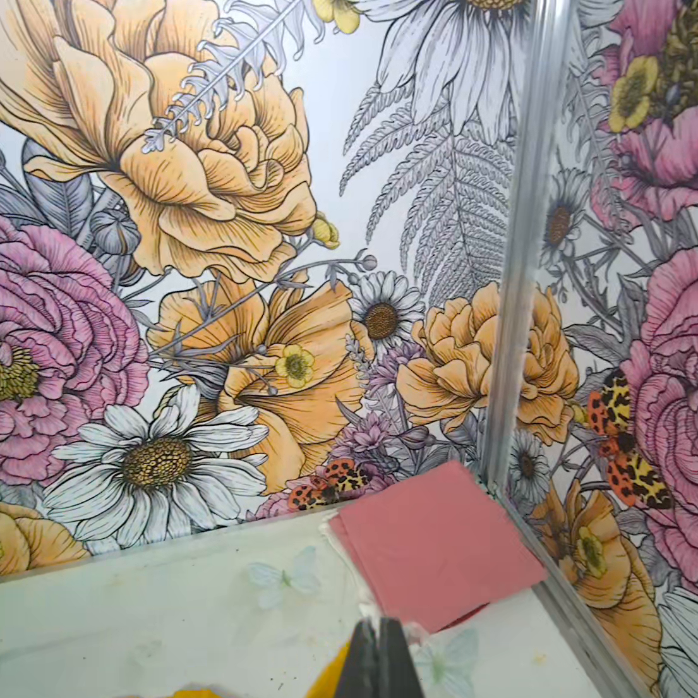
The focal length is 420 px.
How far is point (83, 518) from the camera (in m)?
0.66
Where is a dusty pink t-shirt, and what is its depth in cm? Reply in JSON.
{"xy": [429, 552], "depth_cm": 59.2}
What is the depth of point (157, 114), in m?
0.47
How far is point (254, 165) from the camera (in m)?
0.51
